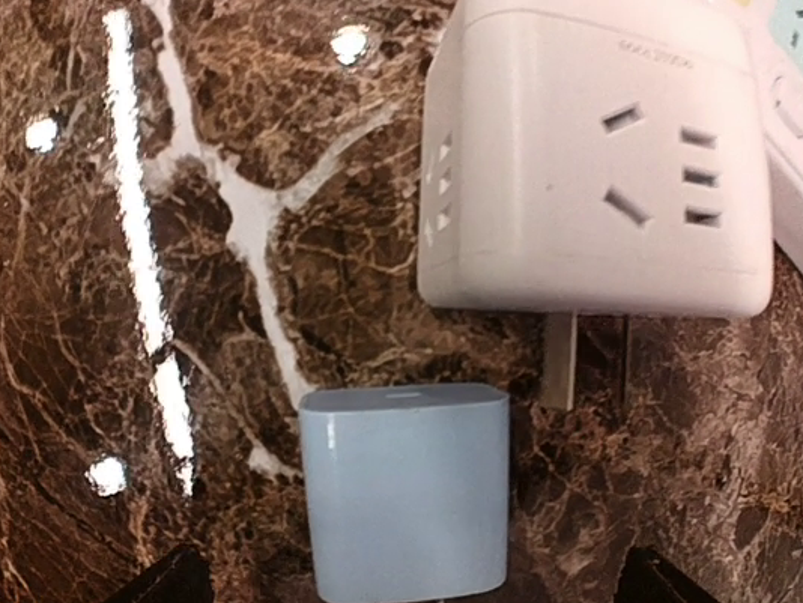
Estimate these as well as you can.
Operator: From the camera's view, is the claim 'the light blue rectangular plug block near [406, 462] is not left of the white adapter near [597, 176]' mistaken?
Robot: Yes.
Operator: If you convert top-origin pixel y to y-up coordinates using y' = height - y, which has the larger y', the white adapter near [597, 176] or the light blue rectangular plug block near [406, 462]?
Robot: The white adapter.
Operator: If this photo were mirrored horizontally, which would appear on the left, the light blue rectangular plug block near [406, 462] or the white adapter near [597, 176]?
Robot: The white adapter.
